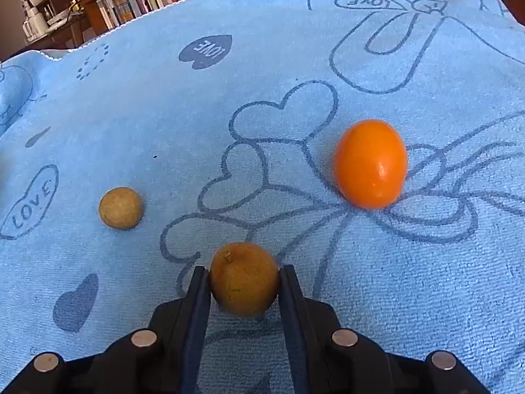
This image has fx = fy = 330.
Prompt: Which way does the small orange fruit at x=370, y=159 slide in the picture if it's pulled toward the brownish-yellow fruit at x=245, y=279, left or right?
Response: left

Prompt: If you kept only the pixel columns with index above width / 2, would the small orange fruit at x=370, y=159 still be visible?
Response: yes

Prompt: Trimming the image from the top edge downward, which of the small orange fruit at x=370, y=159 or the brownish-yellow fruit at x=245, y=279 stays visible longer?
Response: the brownish-yellow fruit

